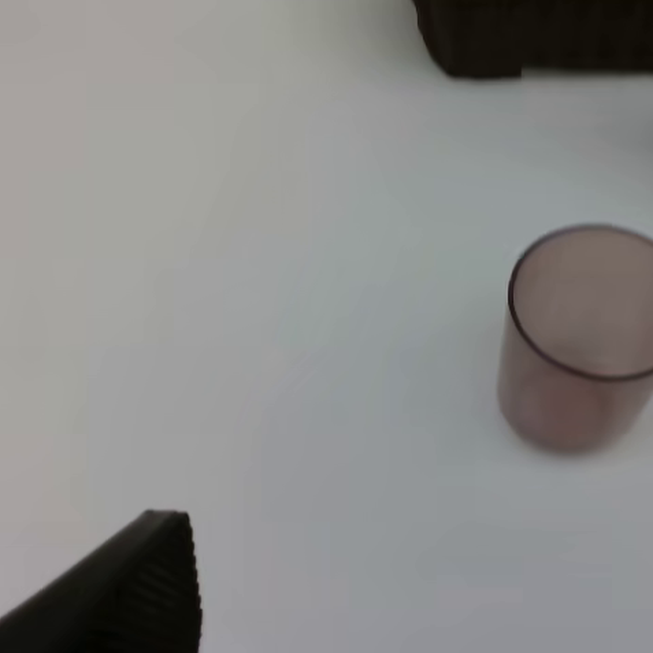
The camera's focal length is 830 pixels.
side shift to align with the cup at (x=597, y=338): right: 6.6 cm
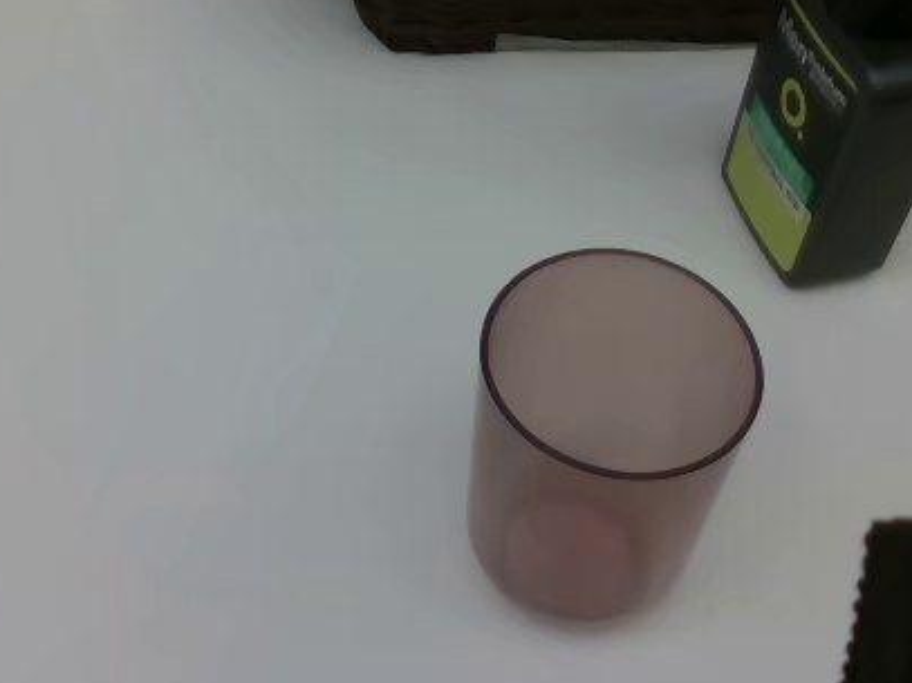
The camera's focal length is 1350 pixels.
side shift to align with the purplish cup at (x=619, y=435): right: 7.0 cm
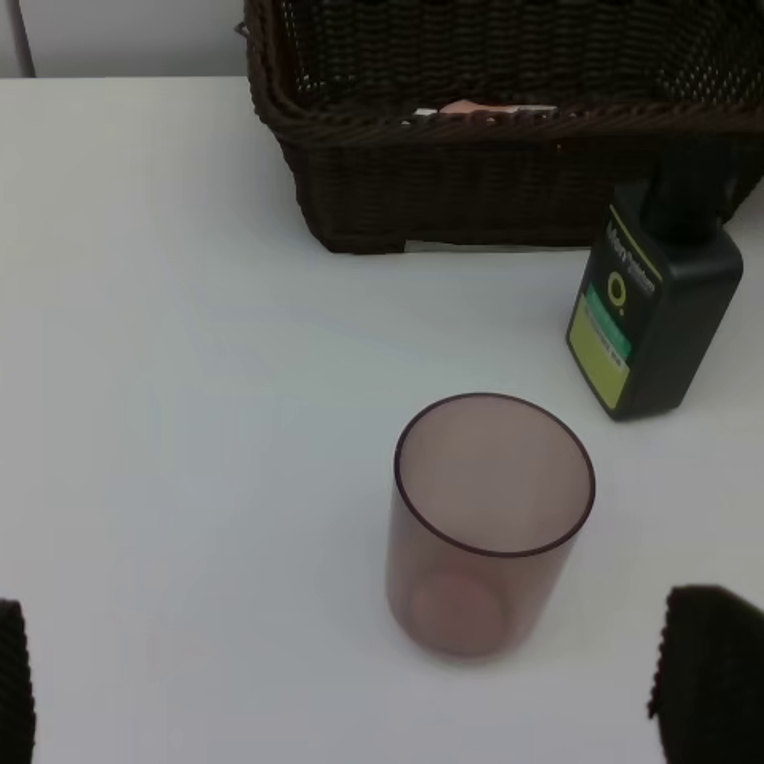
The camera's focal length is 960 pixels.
side shift to align with the cup at (x=489, y=522): right: 6.8 cm
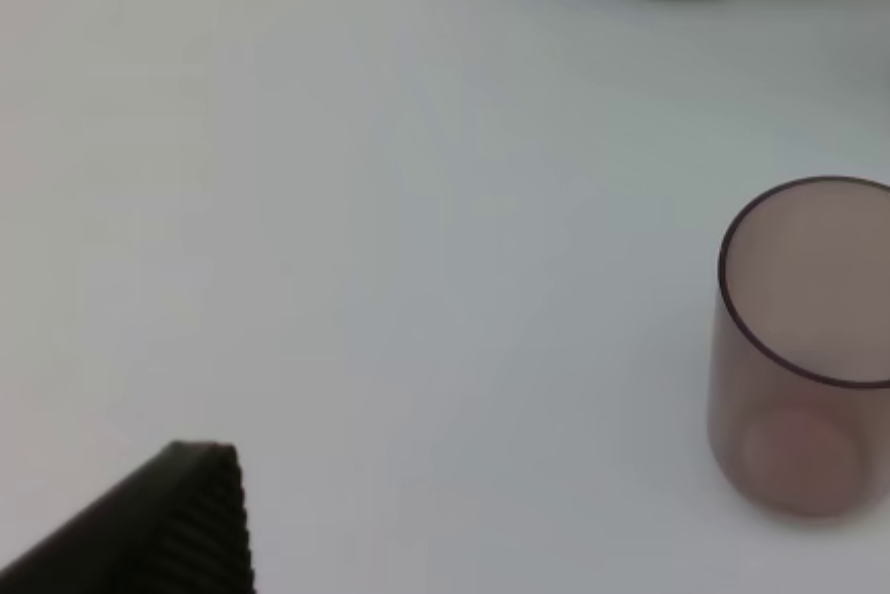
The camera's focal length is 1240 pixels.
side shift to align with the purplish cup at (x=845, y=348): right: 7.0 cm
